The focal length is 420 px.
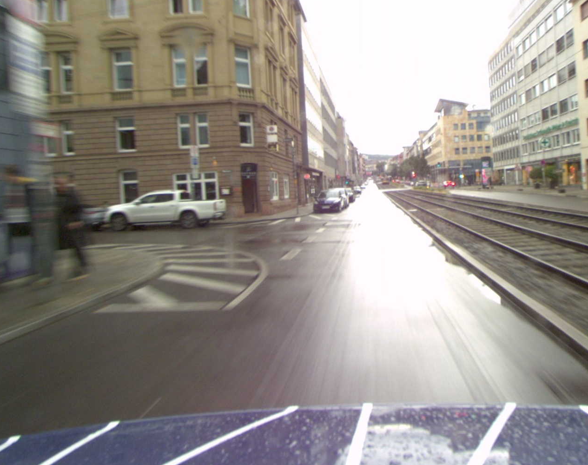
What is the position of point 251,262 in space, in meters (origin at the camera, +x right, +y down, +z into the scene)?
(-0.92, 0.68, 10.59)

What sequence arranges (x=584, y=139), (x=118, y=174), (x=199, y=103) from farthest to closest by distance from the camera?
(x=584, y=139) > (x=118, y=174) > (x=199, y=103)

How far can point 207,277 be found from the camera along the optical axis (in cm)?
908

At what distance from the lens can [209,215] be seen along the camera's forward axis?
2013cm

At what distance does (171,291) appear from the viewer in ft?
26.3

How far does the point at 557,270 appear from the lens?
7.58 meters

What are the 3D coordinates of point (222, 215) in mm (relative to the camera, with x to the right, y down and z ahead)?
(-3192, -888, 20934)

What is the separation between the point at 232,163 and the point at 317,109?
84.8 ft

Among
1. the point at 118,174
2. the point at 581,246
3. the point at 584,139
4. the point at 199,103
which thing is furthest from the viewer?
the point at 584,139

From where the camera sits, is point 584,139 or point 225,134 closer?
point 225,134

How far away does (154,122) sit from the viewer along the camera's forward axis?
24665 millimetres

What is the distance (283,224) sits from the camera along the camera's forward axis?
21358mm

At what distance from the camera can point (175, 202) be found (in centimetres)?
2044

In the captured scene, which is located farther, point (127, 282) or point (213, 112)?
point (213, 112)

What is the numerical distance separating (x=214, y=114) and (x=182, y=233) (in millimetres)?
8123

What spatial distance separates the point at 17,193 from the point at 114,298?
7.22ft

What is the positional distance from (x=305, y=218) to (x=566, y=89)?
32.5 m

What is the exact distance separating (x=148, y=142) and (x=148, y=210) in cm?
603

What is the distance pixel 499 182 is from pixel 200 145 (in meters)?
64.7

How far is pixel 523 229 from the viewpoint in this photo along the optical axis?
539 inches

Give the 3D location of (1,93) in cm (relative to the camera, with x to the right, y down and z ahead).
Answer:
(-386, -191, 636)

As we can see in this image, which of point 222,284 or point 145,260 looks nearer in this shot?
point 222,284

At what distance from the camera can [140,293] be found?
802cm
